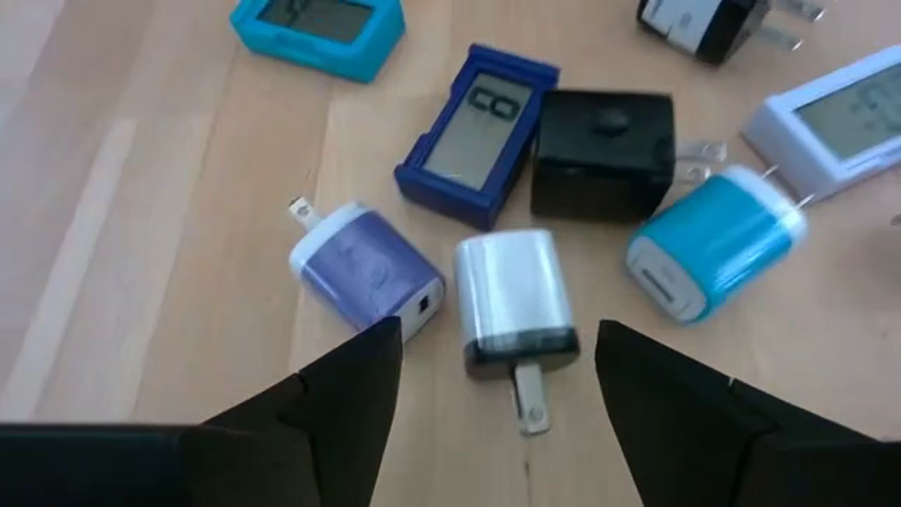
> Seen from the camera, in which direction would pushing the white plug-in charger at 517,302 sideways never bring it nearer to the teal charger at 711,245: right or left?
left
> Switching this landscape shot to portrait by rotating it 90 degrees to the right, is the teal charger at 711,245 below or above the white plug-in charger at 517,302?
below
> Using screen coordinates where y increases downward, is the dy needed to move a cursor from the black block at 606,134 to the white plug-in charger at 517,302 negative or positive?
positive
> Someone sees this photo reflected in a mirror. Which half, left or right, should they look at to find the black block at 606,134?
left
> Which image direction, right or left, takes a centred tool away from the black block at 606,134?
left
